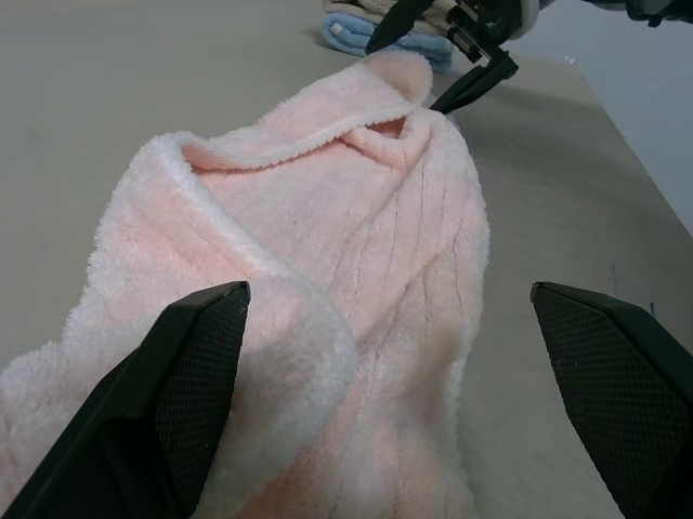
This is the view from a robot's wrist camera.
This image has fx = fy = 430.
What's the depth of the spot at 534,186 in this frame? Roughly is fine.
Depth: 0.30 meters.

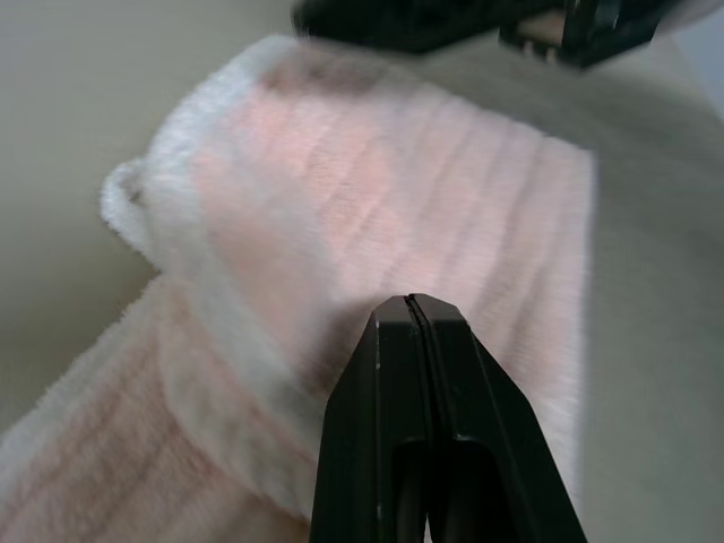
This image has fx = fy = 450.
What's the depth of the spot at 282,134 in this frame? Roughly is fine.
Depth: 0.12 meters.

